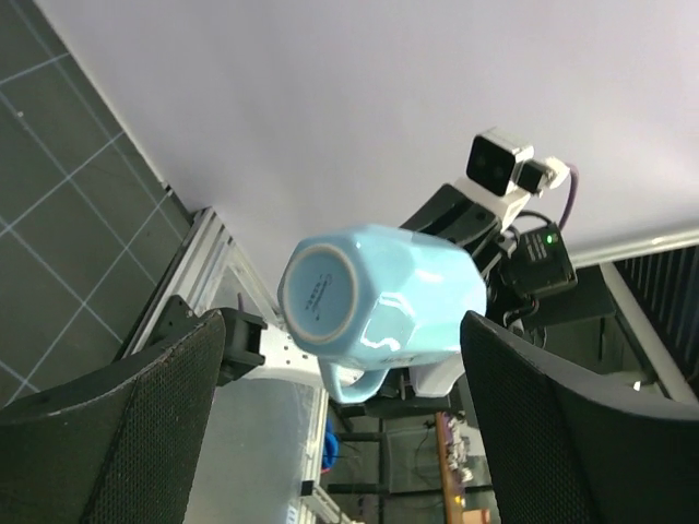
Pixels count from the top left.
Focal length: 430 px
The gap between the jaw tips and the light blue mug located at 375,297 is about 45 millimeters.
